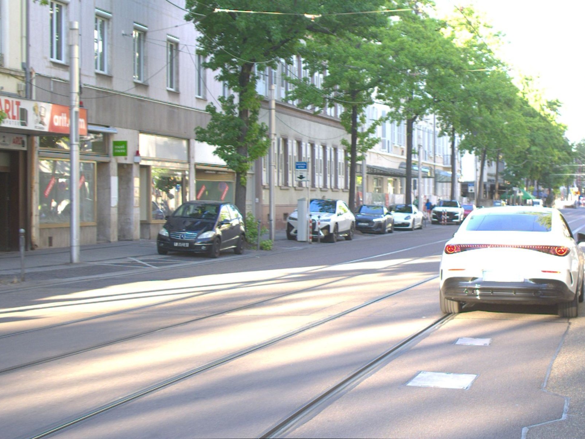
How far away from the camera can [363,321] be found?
15973 mm

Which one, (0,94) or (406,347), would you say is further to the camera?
(0,94)

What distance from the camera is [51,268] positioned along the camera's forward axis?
28265 mm

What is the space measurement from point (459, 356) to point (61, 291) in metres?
10.7

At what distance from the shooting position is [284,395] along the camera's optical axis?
9.79m

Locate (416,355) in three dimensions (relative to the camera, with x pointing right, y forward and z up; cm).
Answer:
(123, 1242, -134)

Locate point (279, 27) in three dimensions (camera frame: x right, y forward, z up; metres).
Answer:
(-0.37, 37.54, 5.70)

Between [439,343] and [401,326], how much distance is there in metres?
1.85

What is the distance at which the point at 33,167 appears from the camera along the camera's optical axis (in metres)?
35.0

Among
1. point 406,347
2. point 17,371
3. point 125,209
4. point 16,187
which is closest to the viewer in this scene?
point 17,371

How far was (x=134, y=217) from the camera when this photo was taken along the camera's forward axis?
142 feet

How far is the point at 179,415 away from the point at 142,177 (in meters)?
34.7

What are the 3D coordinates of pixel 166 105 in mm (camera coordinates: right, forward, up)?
(-4525, 44916, 4070)

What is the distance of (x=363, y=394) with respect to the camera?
985 cm

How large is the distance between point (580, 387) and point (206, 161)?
128 feet

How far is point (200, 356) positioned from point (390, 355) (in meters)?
1.89

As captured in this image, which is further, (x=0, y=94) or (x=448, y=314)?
(x=0, y=94)

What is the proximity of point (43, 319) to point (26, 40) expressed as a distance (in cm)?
1974

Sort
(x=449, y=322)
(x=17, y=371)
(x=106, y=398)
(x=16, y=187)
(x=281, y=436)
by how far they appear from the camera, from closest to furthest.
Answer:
(x=281, y=436)
(x=106, y=398)
(x=17, y=371)
(x=449, y=322)
(x=16, y=187)

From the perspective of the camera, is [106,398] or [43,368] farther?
[43,368]

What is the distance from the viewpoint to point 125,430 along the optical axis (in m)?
8.33

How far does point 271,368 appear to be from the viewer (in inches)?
450

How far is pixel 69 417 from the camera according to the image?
871 centimetres
